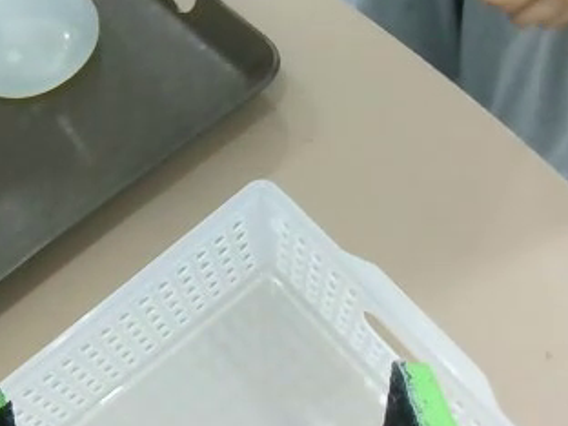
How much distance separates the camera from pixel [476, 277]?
About 37.7 cm from the camera.
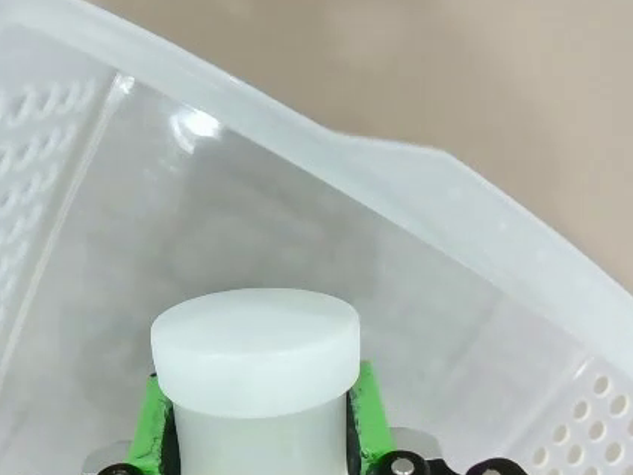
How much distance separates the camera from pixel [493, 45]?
About 14.5 cm from the camera.
